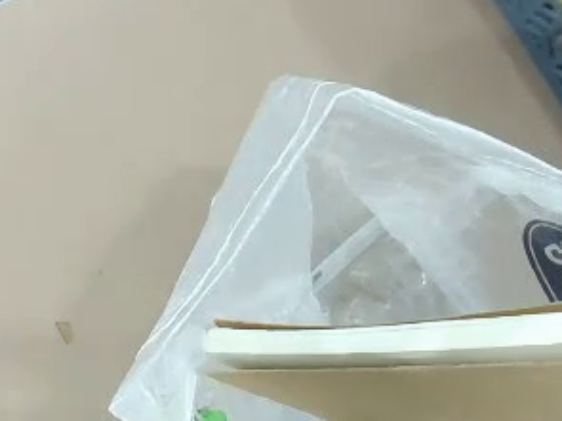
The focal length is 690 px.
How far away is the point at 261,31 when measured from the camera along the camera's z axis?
406 mm

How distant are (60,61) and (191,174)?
101mm

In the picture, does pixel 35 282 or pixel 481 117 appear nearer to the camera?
pixel 35 282

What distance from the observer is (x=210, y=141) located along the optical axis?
383 mm

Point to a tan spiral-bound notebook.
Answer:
(494, 395)

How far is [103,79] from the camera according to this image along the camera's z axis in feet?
1.243

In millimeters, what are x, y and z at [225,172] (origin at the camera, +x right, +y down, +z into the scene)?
(-30, -21, 381)

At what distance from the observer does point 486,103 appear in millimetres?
426

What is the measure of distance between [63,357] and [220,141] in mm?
146

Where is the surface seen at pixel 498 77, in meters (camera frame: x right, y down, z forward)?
(0.143, -0.087, 0.432)

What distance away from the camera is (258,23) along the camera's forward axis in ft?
1.334

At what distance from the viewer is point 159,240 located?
36.5 centimetres

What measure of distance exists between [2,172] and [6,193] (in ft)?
0.040

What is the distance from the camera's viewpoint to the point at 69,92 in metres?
0.373

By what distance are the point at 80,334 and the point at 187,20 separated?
0.632 feet

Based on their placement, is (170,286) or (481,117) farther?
(481,117)

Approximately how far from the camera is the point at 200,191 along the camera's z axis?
0.376m
